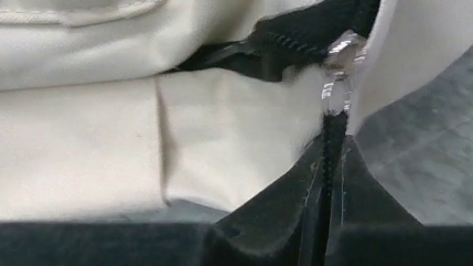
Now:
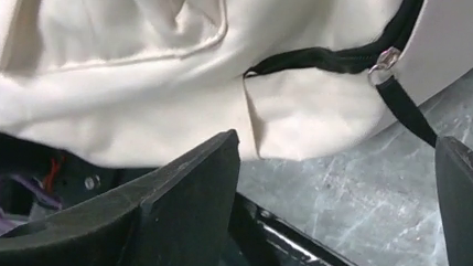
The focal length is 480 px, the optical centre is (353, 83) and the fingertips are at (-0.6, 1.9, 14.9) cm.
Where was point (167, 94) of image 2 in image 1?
[11, 89]
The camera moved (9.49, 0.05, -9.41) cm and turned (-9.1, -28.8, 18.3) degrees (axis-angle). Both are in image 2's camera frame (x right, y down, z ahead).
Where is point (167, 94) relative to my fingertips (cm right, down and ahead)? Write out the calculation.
Same point in image 1: (11, 89)
Lens distortion: small
Corrected for the turn = (11, 89) rotated by (9.1, 28.8, -18.3) degrees = (298, 72)
Parallax in x = 298 - 167 = 131 px
Pixels from centre = 298 - 353 = -55 px
Depth = (focal length · move right - pixels from centre · move ahead) / parallax = (480 · 9.49 - (-55) · (-9.41)) / 131 = (4555.2 - 517.55) / 131 = 4037.65 / 131 = 30.8 cm
Right of the camera ≈ -12.1 cm
Down from the camera ≈ 0.7 cm
Offset = (right, down, depth) - fingertips = (-12.1, 0.7, 30.8) - (-0.6, 1.9, 14.9) = (-11.5, -1.2, 15.9) cm
Between the fingers? no
